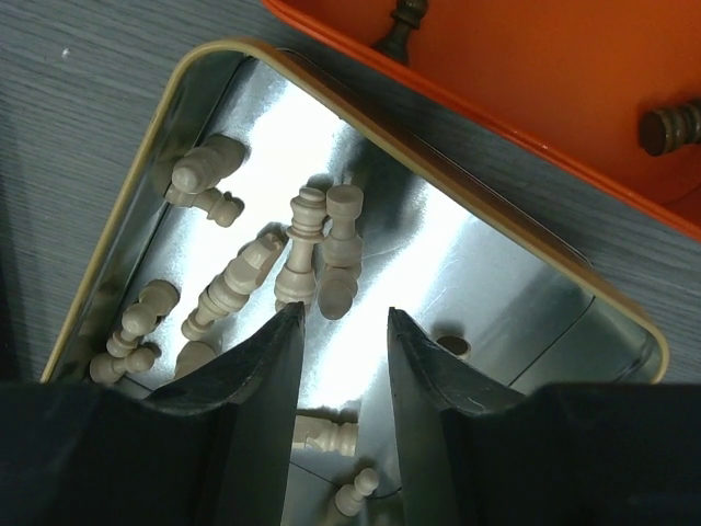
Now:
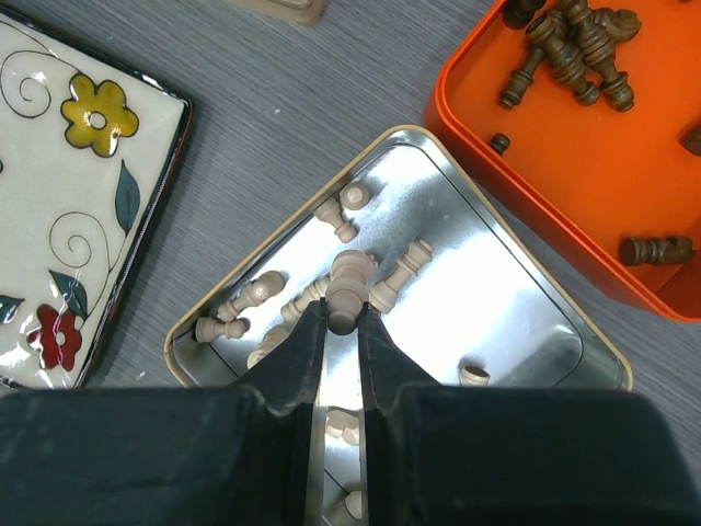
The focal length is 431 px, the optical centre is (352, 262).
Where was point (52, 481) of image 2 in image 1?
on the gripper
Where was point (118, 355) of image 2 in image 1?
hidden
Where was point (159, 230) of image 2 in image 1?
[3, 261]
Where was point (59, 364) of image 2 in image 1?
out of view
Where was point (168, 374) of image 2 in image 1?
hidden
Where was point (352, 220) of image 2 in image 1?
[228, 194]
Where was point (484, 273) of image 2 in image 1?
[436, 216]
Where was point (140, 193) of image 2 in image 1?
out of view
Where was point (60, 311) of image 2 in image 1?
out of view
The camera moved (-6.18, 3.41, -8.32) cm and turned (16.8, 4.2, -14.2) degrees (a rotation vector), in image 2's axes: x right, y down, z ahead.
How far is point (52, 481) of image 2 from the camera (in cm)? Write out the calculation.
Match in image 1: it moves with the camera, so can't triangulate
Estimated depth: about 3.0 cm
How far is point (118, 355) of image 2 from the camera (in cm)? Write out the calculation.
Match in image 1: hidden, so can't triangulate
Estimated depth: about 28.4 cm
